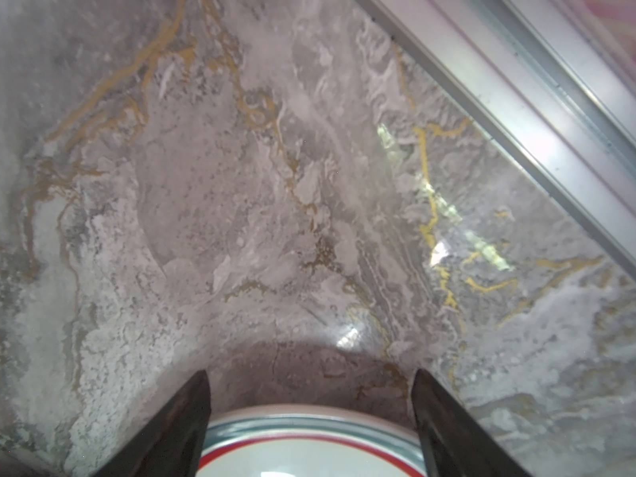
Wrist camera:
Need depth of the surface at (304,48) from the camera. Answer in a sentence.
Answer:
It's 71 mm away.
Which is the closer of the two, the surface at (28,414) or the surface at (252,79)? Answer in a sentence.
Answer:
The surface at (252,79) is in front.
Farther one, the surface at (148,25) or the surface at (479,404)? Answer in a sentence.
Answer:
The surface at (479,404) is further.
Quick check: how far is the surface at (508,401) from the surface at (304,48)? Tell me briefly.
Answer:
Approximately 132 mm.
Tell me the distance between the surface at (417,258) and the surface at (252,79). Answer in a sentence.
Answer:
I get 71 mm.
